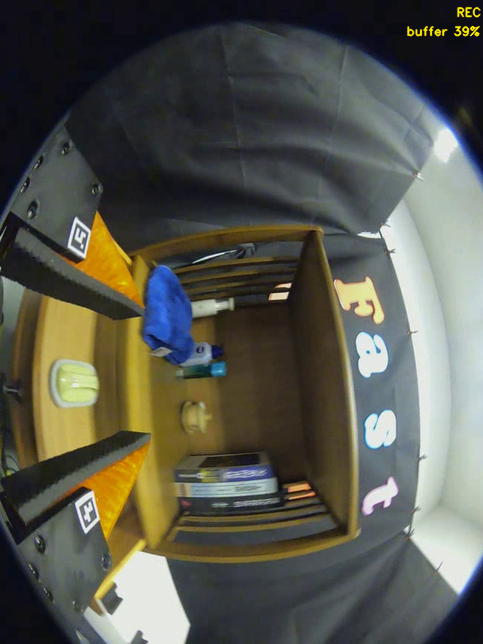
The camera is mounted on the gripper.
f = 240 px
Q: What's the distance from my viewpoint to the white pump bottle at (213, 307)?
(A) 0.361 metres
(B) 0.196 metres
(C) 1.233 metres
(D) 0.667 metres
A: D
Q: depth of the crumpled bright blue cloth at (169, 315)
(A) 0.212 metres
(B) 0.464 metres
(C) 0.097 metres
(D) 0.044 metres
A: B
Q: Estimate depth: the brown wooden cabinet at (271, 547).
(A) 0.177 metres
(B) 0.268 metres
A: B
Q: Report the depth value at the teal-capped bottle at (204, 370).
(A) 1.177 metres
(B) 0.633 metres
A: B
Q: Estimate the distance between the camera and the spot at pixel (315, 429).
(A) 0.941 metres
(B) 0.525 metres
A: B
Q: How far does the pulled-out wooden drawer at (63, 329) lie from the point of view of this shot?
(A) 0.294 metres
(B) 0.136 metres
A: A
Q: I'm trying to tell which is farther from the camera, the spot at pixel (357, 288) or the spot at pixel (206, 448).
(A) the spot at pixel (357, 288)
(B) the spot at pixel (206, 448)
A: A
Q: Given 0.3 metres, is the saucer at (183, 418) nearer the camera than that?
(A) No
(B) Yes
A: A
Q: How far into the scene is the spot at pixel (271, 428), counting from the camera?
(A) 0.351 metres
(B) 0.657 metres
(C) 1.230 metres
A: B
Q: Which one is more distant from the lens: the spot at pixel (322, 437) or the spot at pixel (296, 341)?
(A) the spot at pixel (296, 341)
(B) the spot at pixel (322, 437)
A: A
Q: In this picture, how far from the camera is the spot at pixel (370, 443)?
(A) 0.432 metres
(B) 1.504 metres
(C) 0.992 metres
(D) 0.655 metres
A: C
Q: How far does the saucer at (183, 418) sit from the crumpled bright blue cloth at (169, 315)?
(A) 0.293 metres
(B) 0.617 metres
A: A
